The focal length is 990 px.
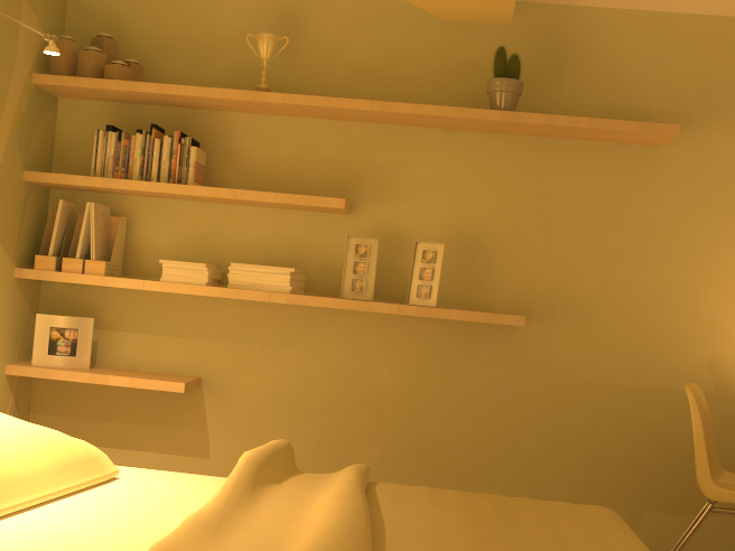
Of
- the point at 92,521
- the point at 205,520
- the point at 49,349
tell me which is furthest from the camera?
the point at 49,349

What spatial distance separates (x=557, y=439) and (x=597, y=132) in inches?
50.6

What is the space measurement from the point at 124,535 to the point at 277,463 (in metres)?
0.73

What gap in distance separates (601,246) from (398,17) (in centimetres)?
130

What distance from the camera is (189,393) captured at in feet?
14.1

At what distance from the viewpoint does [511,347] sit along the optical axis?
4.22 metres

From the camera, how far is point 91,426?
4.32 m

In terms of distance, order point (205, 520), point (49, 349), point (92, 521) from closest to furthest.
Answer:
point (205, 520), point (92, 521), point (49, 349)

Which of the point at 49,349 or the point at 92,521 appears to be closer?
the point at 92,521

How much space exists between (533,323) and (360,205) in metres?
0.89

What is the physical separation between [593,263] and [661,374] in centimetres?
54

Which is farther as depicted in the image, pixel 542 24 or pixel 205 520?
pixel 542 24

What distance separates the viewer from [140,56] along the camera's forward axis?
4.34 m

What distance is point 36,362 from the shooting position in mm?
4092

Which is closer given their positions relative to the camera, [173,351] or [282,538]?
[282,538]

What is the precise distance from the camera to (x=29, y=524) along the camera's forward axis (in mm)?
2336

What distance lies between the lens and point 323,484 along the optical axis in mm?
2950

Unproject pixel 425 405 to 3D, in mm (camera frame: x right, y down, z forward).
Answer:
(246, 558, 4237)

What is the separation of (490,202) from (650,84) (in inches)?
32.5

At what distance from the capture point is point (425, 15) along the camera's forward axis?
14.0ft

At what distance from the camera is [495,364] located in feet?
13.9

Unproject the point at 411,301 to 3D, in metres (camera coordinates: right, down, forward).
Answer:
(0.18, 0.11, 4.07)

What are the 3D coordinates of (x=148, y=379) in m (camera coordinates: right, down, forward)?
(-0.89, 0.42, 4.02)
